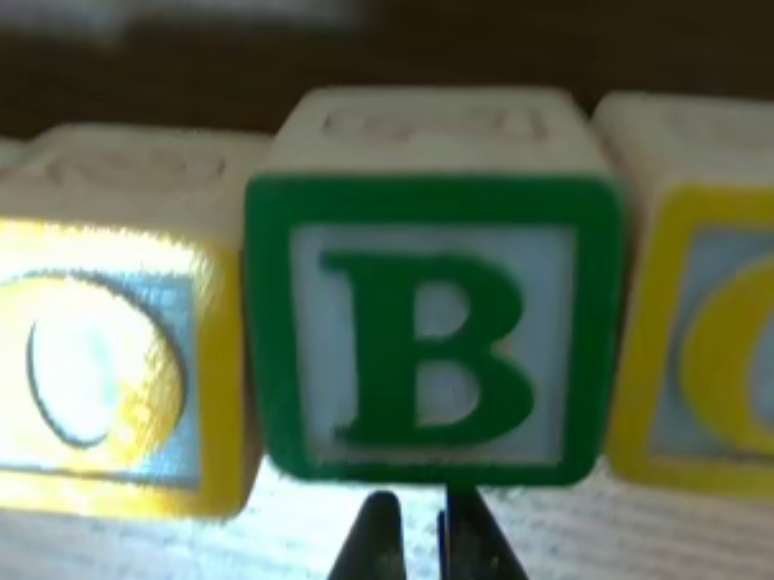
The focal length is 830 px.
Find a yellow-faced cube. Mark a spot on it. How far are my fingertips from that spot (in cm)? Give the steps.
Where the fingertips would meet: at (399, 562), depth ≈ 9.5 cm
Yellow-faced cube: at (70, 269), depth ≈ 6.9 cm
Forward = object depth - fingertip depth = 6.9 - 9.5 = -2.6 cm
Right of the fingertips ≈ -2.8 cm
Down from the fingertips ≈ -3.4 cm
Straight-line distance = √(forward² + right² + down²) = √((-2.6)² + (-2.8)² + (-3.4)²) = 5.1 cm
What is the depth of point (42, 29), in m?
0.092
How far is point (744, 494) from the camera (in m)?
0.074
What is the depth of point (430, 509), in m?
0.115
